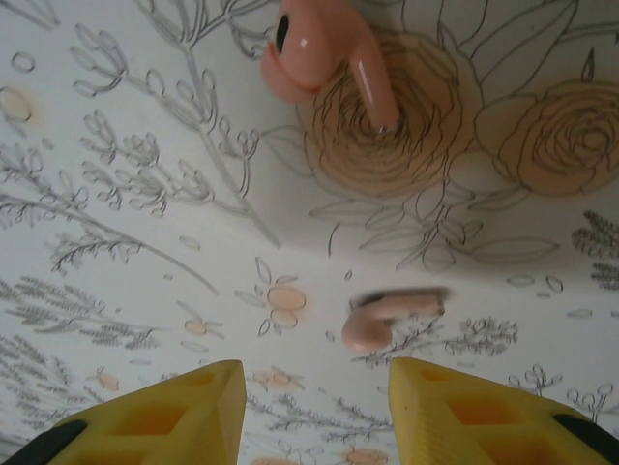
Of the spot at pixel <443, 417> and the spot at pixel <587, 309>, which sits deeper in the scene?
the spot at pixel <587, 309>

Camera distance of the spot at pixel <198, 312> in cm? Roughly is fine.
14 cm

i need the depth for the spot at pixel <580, 191>
Answer in cm. Roughly is fine.
9 cm

Using depth, how far is the spot at pixel <203, 235> from the spot at pixel <443, 417> in cm? Roughly is fine.
8 cm

What is the depth value of the spot at pixel <392, 449> in cm? Roughly is fine.
17 cm

When you look at this photo, can you tell me which of the two, the spot at pixel <598, 102> or the spot at pixel <203, 235>, is positioned farther away from the camera that took it?
the spot at pixel <203, 235>

Next, the distance between the spot at pixel <587, 309> and the spot at pixel <598, 102>. Answer in cm. Roughly is fine.
6 cm

